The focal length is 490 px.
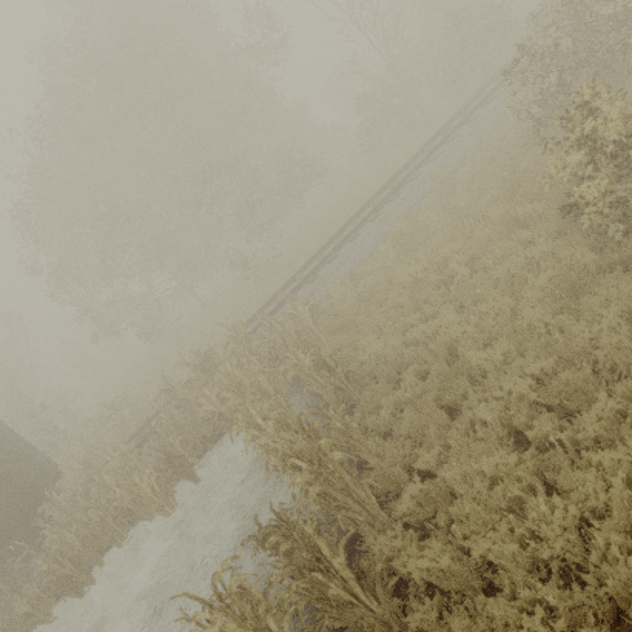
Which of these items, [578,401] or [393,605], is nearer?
[393,605]

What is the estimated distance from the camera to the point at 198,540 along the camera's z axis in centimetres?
1076

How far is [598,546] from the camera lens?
470 cm

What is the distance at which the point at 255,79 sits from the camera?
2550cm

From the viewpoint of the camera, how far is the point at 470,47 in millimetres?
22441

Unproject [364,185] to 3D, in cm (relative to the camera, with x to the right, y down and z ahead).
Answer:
(226, -616, 2374)

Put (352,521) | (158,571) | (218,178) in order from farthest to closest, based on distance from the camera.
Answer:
1. (218,178)
2. (158,571)
3. (352,521)

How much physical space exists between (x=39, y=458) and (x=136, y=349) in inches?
968

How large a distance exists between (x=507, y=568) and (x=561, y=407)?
2.34 m

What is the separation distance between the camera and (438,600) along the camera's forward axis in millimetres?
5508

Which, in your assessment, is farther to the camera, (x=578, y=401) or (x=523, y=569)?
(x=578, y=401)

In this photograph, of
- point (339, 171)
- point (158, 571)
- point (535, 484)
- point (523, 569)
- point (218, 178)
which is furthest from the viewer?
point (339, 171)

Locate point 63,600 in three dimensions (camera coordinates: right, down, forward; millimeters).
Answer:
(-6458, 7279, 12149)

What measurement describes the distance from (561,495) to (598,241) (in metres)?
4.76

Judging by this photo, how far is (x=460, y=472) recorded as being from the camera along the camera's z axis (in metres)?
6.40

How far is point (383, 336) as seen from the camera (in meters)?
10.8

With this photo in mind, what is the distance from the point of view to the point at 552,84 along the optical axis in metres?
12.3

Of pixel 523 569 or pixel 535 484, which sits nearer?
pixel 523 569

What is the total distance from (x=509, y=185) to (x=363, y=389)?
6.07 meters

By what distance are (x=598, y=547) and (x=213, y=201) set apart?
20.9m

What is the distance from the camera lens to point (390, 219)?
54.7ft

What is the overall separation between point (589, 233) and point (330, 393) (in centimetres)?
561

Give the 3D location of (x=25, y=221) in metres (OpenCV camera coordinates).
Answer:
(-14.66, -4.76, 24.38)
